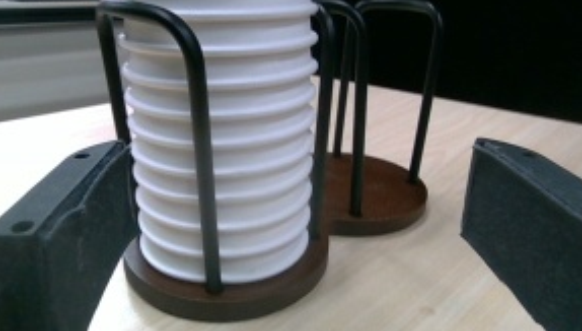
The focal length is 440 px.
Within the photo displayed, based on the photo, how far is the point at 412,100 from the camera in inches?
21.96

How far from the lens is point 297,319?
0.19 metres

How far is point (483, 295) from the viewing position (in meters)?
0.21

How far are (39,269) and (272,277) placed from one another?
146 millimetres

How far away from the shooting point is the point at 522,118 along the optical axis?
1.628ft

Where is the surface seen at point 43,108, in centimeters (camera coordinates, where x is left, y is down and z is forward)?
(80.3, -18.3, 134.9)

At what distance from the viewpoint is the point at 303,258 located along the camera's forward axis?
0.21 m

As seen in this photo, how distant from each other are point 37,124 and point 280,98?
1.182ft

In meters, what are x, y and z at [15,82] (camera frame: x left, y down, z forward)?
(0.849, -0.254, 1.265)

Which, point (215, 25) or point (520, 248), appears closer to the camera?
point (520, 248)

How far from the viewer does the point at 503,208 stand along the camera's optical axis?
0.297 feet

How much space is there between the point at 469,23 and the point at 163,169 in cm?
87.4

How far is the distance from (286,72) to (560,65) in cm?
77.2

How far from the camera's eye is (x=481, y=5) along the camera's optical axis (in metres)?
0.87

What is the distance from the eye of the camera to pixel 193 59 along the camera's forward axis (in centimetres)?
14.1

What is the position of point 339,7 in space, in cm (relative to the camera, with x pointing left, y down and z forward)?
(-2.4, -8.0, 21.9)

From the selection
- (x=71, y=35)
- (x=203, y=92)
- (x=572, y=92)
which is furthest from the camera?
(x=71, y=35)

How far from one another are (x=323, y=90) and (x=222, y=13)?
2.82 inches

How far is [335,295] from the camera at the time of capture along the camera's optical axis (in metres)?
0.21

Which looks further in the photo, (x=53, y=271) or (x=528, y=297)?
(x=528, y=297)

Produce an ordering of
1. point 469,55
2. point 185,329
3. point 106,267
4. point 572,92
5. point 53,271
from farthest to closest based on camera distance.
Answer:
point 469,55 > point 572,92 > point 185,329 > point 106,267 > point 53,271

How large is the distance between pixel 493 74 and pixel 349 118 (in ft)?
1.76

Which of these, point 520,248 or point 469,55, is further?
point 469,55
